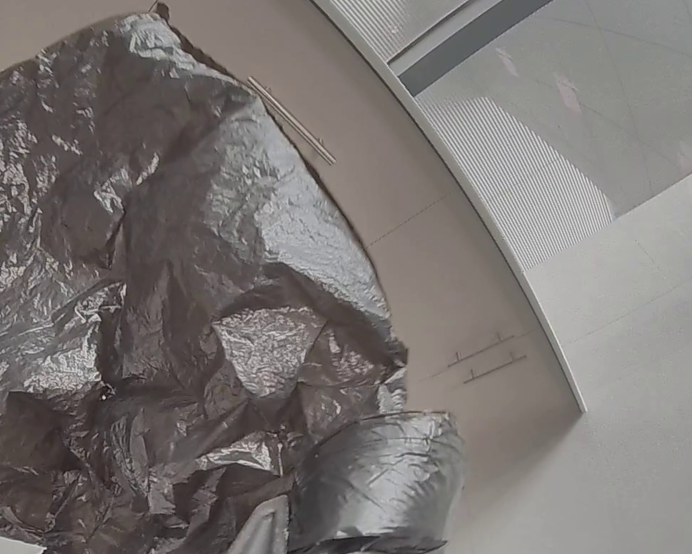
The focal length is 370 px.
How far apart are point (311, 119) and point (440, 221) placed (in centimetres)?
24.3

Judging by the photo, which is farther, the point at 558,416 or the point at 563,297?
the point at 563,297

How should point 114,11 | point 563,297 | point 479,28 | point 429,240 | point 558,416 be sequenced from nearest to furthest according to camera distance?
point 114,11
point 429,240
point 479,28
point 558,416
point 563,297

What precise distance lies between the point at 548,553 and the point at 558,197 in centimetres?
99.1

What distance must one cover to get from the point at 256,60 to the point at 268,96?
4.8 cm

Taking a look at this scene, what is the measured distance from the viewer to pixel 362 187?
1.728 ft

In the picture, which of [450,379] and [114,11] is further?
[450,379]

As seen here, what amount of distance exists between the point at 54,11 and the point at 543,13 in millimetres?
975

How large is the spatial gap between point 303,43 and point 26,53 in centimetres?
38.7

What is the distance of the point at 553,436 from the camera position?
910 millimetres

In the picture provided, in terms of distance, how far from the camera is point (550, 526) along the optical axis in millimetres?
756

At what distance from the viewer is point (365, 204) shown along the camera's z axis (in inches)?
21.40

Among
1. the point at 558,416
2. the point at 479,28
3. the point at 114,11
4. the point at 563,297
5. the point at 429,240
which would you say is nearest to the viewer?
the point at 114,11

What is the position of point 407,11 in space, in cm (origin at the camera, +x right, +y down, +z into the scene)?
(15.9, -61.2, 77.1)

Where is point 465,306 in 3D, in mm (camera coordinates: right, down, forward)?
(220, 51, 677)

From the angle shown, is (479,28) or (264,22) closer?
(264,22)

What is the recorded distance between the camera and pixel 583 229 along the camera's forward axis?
1.177 meters

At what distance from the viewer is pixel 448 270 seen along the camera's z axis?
0.624 metres

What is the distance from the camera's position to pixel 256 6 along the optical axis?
0.370m

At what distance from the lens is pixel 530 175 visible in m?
1.045

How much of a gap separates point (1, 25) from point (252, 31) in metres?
0.366

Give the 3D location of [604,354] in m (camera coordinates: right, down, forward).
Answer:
(0.751, 0.204, 0.957)

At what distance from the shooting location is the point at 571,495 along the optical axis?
30.56 inches
